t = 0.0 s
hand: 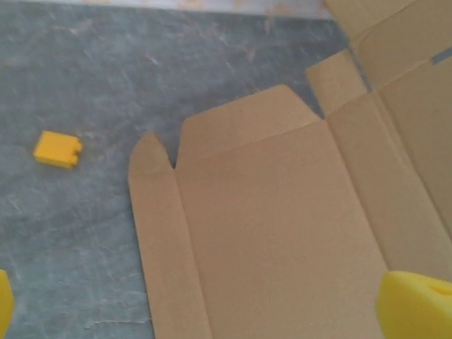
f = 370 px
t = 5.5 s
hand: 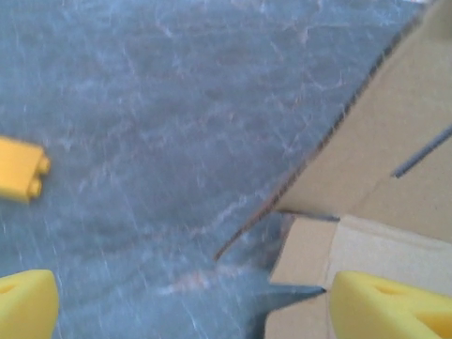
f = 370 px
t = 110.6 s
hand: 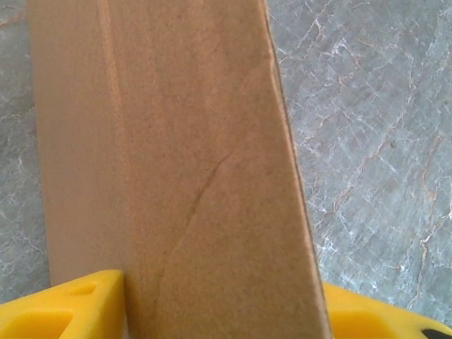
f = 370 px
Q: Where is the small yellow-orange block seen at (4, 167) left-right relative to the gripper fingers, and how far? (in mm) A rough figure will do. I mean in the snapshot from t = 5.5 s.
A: 113 millimetres left.
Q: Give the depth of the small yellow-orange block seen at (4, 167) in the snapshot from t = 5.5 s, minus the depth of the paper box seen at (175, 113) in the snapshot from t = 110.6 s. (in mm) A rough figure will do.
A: 145 millimetres.
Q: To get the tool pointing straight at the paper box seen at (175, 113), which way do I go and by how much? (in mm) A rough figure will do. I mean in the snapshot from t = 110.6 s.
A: 4 millimetres left, then 47 millimetres up.
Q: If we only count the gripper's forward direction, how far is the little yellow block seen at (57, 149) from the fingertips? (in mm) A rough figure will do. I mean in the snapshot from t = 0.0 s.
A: 284 millimetres.
